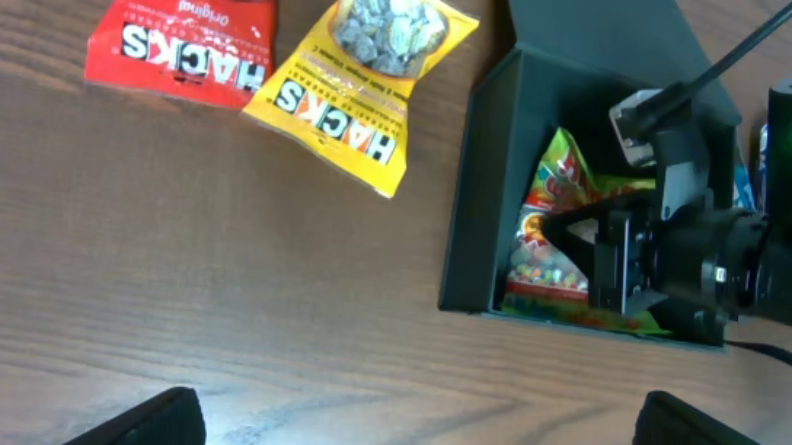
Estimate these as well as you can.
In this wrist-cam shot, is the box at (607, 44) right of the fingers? Yep.
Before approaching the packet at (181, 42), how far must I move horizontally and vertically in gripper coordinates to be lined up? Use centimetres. left 15.2 / up 5.8
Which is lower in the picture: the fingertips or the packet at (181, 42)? The fingertips.
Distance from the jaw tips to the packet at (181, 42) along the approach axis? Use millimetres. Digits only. 262
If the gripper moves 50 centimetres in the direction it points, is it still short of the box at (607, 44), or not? Nope.
